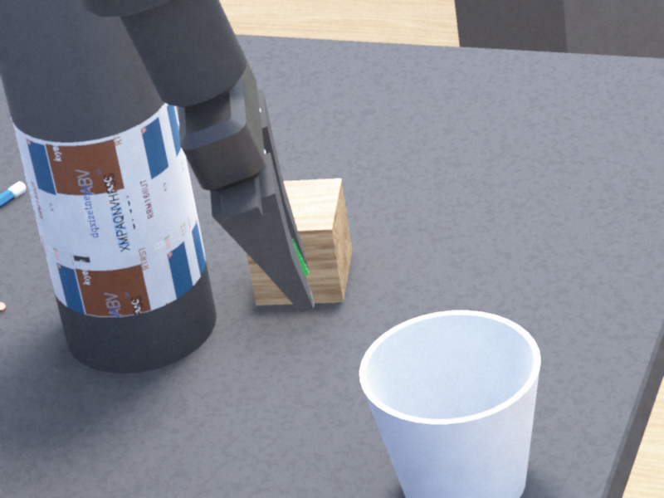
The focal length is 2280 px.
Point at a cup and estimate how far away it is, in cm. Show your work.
Location: (453, 386)
Opposite edges: (368, 404), (534, 404)
Size in pixels = 534 − 368 = 166 px
True size ≈ 8.1 cm
Depth = focal length × true size / size in pixels = 2280 × 8.1 / 166 = 111.3 cm
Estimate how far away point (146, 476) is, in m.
1.21
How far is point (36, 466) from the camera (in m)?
1.23
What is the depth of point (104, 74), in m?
1.18
